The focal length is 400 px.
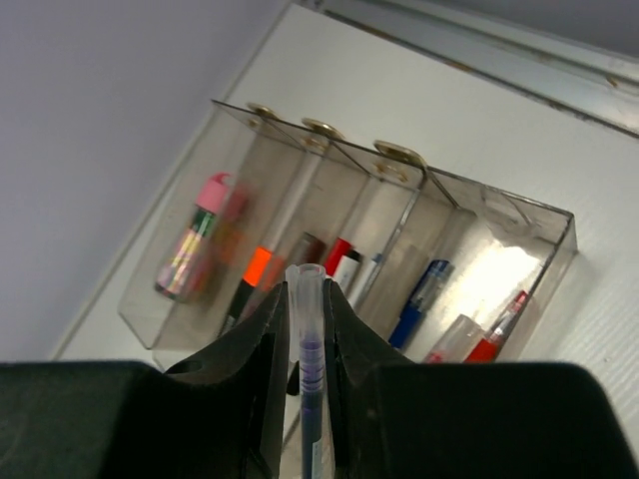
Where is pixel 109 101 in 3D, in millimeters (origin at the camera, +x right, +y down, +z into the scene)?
(-236, -157, 435)

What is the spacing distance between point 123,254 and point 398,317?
418 mm

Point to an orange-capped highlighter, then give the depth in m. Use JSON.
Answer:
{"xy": [255, 270], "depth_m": 0.351}

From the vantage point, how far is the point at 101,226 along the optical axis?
1.674 ft

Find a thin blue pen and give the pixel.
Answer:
[311, 370]

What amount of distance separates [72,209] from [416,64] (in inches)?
16.77

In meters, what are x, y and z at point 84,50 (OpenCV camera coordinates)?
(-0.241, -0.195, 0.396)

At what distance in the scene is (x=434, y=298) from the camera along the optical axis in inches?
10.49

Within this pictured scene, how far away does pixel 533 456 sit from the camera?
29mm

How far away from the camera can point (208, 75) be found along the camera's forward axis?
0.480 m

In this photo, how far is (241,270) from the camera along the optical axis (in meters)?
0.373

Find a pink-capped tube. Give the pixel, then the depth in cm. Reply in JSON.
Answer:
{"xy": [195, 240], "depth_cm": 37.6}

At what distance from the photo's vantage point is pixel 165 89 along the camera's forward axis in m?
0.461

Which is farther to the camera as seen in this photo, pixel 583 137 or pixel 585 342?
pixel 583 137

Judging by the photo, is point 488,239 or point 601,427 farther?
point 488,239

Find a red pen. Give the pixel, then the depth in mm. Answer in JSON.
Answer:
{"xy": [499, 323], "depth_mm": 237}

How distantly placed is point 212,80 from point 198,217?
8.09 inches

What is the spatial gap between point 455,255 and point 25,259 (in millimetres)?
502

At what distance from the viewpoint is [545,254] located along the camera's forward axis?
23.4 centimetres

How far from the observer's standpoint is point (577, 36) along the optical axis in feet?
0.895

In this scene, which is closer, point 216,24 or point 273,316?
point 273,316
